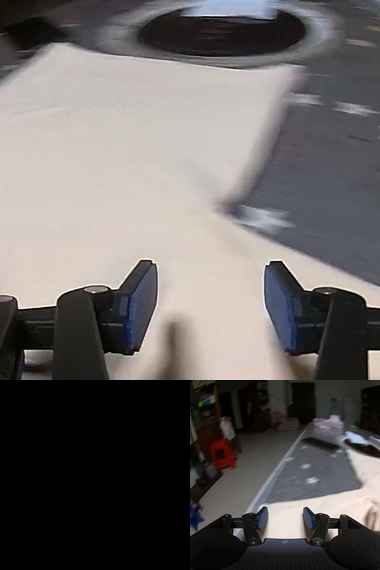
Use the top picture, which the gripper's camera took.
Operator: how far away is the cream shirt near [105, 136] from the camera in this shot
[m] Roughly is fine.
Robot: Roughly 0.32 m.
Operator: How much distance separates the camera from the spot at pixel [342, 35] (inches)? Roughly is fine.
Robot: Around 19 in.
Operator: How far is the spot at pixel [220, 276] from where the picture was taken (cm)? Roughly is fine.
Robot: Looks like 21 cm.
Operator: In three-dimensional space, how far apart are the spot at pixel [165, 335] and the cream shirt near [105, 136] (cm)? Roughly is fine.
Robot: Somewhere around 18 cm.
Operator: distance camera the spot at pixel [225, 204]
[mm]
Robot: It's about 255 mm away.
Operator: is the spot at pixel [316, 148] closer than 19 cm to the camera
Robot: No
